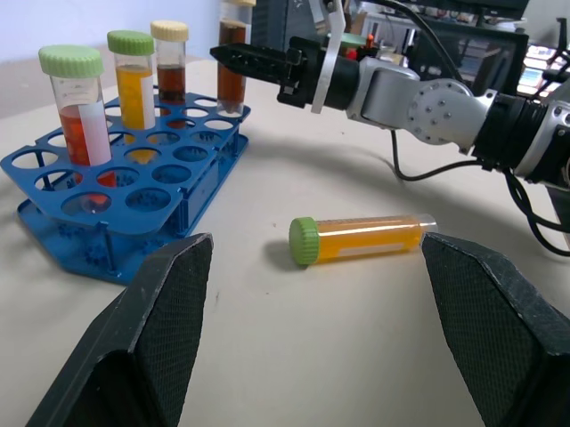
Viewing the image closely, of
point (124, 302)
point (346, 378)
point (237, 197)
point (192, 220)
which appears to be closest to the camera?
point (124, 302)

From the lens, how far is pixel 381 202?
344mm

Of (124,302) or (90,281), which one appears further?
(90,281)

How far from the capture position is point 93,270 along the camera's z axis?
22.5cm

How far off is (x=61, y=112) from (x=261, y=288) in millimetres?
177

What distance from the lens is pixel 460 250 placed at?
8.3cm

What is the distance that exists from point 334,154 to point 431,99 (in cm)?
13.6

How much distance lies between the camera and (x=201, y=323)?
0.094 metres

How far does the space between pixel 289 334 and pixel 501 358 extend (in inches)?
6.03

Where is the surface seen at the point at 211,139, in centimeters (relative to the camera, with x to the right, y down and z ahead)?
(-6.6, -6.8, 31.9)

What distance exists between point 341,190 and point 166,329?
29.8cm

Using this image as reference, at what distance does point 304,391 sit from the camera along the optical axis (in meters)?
0.180

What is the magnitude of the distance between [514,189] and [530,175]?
21 millimetres

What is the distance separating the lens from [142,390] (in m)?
0.061

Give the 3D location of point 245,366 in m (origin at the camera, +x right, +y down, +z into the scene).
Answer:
(-0.021, 0.081, 0.188)

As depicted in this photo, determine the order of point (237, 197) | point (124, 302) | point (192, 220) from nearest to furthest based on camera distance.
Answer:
point (124, 302)
point (192, 220)
point (237, 197)

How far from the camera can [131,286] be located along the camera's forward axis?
0.070 meters

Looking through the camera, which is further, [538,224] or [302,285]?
[538,224]

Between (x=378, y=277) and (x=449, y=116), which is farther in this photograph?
(x=449, y=116)

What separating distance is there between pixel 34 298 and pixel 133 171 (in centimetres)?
10.3

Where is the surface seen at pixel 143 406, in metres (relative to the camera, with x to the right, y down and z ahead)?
(-0.026, 0.035, 0.063)

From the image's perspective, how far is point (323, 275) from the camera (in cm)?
25.3

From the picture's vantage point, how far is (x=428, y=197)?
0.362 meters
